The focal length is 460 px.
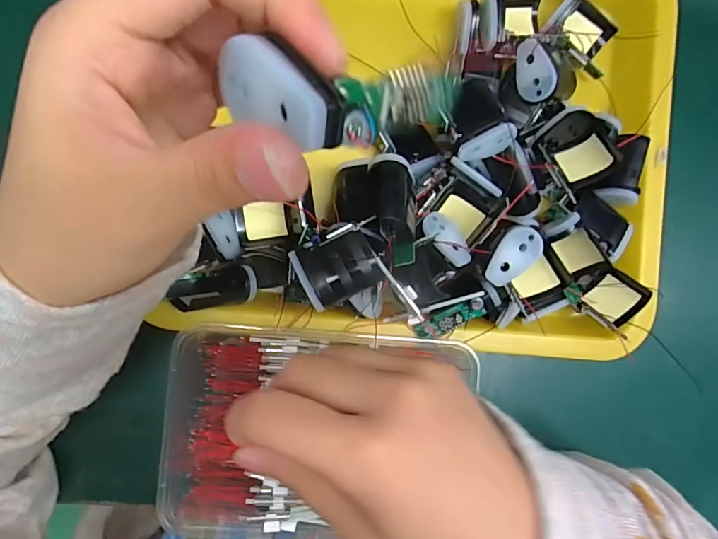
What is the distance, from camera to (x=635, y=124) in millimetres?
319

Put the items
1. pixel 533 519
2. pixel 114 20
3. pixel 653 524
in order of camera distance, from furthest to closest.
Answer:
1. pixel 653 524
2. pixel 533 519
3. pixel 114 20

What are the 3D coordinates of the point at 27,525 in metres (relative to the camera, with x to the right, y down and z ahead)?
(-0.181, 0.139, 0.246)

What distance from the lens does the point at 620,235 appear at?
0.977 ft

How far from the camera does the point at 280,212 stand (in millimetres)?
280

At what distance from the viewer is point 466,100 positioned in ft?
0.90

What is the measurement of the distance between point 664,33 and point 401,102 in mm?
295

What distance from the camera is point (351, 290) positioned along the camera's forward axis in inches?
9.67

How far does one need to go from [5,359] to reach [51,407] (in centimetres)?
6.2

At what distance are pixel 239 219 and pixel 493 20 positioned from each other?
200 millimetres

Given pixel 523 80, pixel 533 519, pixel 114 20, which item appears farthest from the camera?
pixel 523 80

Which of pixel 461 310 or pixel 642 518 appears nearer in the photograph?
pixel 642 518

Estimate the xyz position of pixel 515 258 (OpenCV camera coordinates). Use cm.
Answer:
(8.6, -0.6, 26.0)

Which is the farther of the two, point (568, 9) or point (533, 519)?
point (568, 9)

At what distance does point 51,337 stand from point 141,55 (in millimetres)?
96

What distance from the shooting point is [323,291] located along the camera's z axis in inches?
9.55

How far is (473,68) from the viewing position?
0.30 meters

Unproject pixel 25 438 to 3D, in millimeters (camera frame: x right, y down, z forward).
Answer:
(-144, 73, 194)

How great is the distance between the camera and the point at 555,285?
27.5 centimetres

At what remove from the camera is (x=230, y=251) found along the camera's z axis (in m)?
0.26

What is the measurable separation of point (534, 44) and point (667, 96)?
3.94 inches

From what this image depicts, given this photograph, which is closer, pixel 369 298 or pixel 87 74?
pixel 87 74

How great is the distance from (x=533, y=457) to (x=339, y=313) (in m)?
0.13
